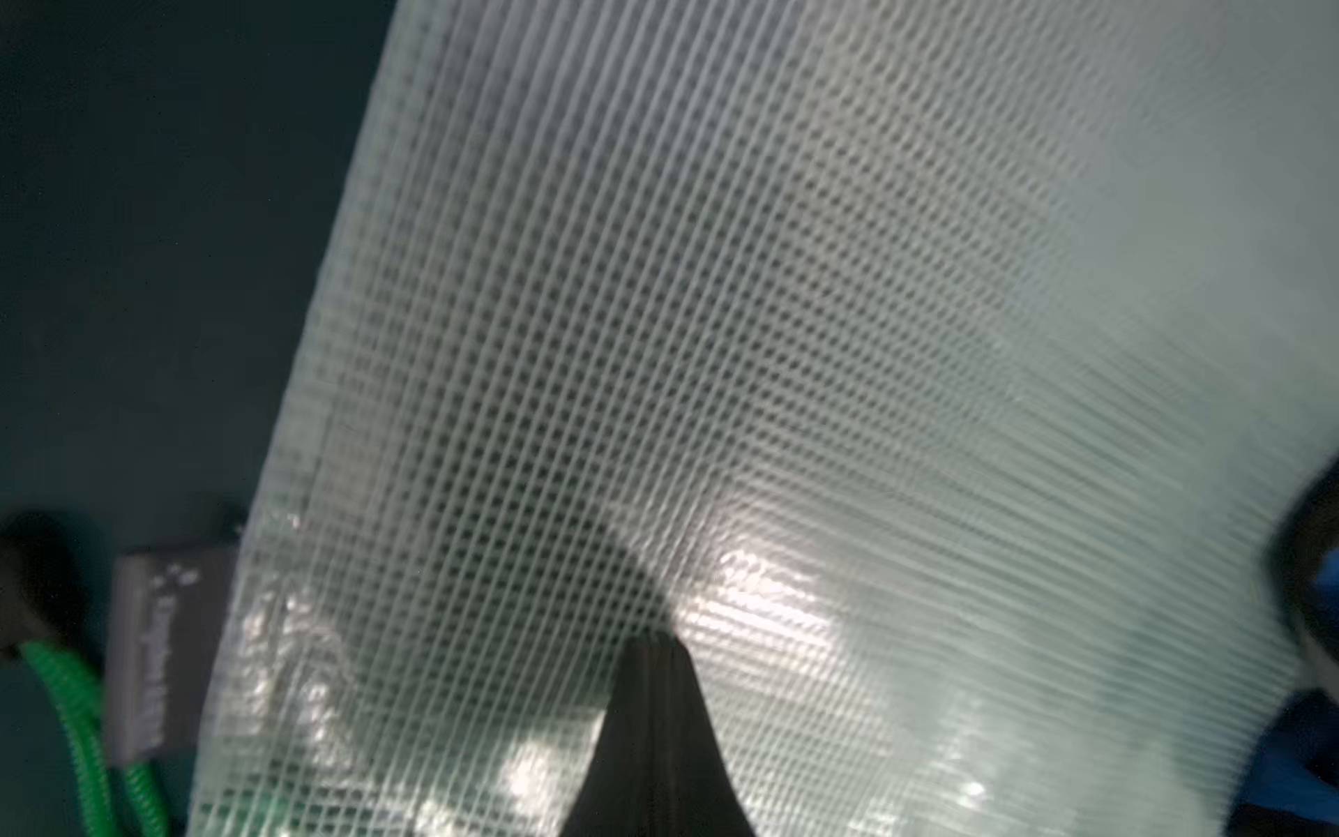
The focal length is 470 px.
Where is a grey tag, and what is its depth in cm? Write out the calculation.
Pixel: (164, 651)
Endpoints: (159, 754), (176, 545)
Span in pixels = √((176 - 159)² + (754 - 545)²) = 210 px
True span ≈ 3.6 cm
Distance from the camera = focal length · true span / span in pixels = 470 · 3.6 / 210 = 8.1 cm
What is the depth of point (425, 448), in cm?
7.9
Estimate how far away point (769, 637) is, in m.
0.10
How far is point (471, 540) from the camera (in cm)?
8.4
